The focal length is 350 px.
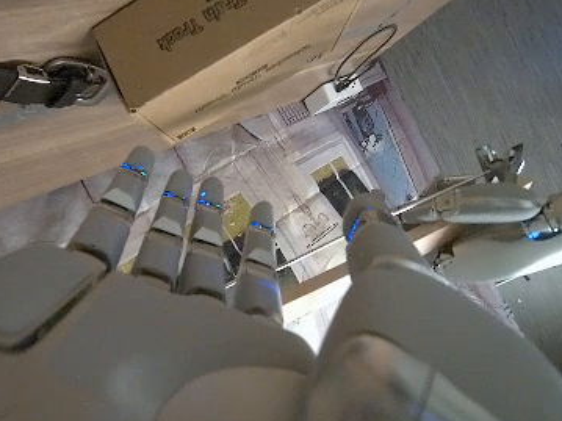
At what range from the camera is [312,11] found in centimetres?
26.4

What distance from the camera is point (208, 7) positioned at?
9.83 inches

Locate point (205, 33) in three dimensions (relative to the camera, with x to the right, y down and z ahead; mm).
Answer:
(-56, -119, 251)

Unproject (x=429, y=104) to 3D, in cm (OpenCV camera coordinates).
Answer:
(71.8, -49.0, 190.4)

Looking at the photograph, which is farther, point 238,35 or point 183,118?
point 183,118

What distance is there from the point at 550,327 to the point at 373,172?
163.7 cm

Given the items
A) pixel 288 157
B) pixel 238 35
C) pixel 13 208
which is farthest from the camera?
pixel 288 157

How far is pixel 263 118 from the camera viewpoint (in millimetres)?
823

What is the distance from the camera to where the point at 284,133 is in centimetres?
84.0

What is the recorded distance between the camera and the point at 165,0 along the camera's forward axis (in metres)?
0.246

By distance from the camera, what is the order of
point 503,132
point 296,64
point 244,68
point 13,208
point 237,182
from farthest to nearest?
point 503,132, point 237,182, point 13,208, point 296,64, point 244,68

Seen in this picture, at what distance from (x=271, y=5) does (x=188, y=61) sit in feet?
0.228

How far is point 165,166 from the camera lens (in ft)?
2.102

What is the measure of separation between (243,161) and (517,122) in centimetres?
163.7

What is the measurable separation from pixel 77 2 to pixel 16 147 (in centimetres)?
20.2

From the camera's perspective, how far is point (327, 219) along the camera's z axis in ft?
2.590

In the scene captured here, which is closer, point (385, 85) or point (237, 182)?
point (237, 182)

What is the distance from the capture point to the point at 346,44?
0.667 m

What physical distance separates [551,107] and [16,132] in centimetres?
211.1

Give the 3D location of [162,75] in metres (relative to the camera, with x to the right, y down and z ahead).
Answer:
(-0.089, -0.092, 0.248)

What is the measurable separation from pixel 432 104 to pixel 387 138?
95.8cm

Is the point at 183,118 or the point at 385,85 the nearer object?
the point at 183,118

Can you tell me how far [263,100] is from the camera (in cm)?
71.0
